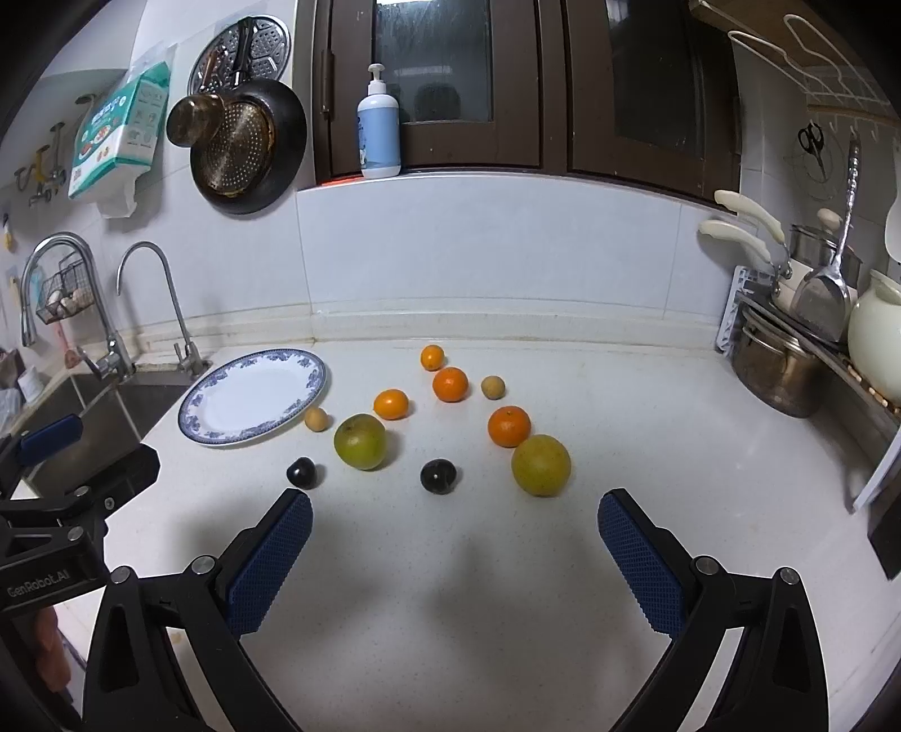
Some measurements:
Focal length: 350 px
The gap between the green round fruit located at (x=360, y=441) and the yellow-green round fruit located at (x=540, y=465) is 11.0 centimetres.
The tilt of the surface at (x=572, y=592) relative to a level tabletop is 0°.
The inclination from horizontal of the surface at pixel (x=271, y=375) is 4°.
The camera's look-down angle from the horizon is 30°.
